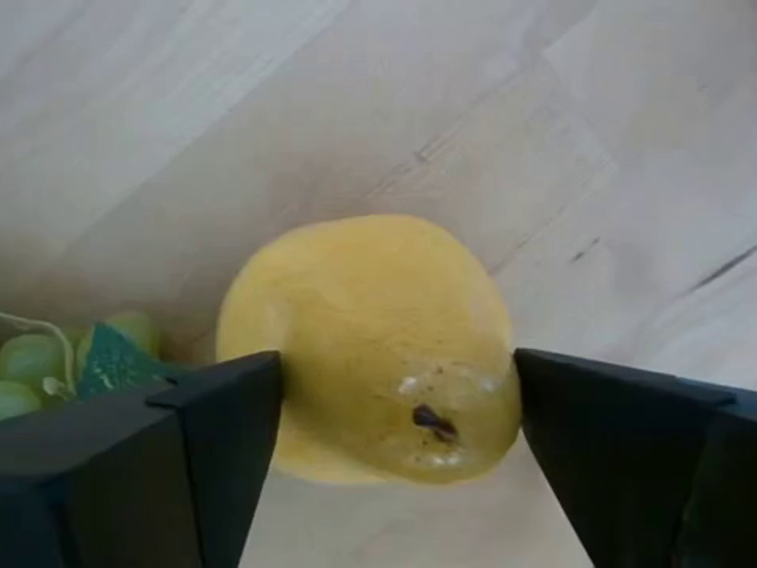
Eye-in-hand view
I'm curious how wide the yellow lemon at (374, 341) is. Tell me briefly.
Just about 3 inches.
Find the distance between the yellow lemon at (374, 341) and the camera. Tell me briefly.
I'd say 4 inches.
